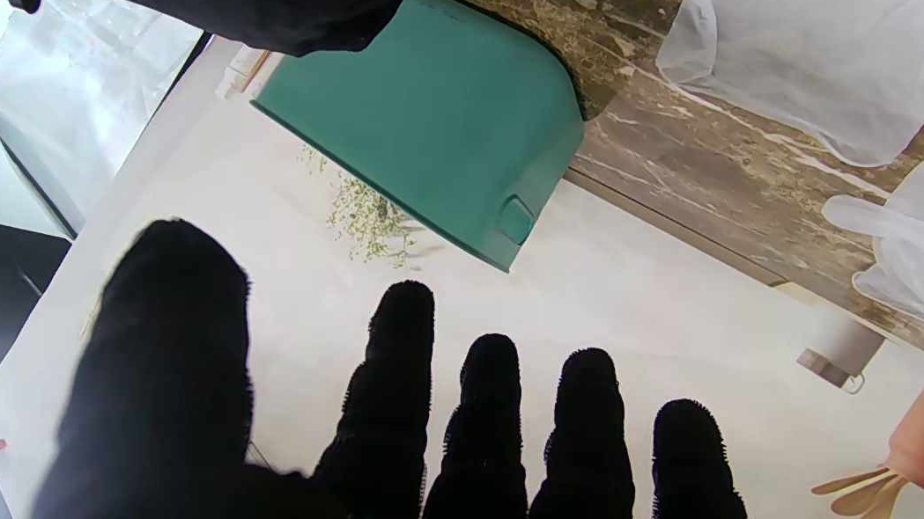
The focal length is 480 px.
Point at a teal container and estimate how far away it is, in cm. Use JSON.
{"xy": [440, 112], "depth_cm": 32.8}
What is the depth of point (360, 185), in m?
0.827
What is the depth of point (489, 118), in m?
0.319
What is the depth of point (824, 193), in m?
0.292
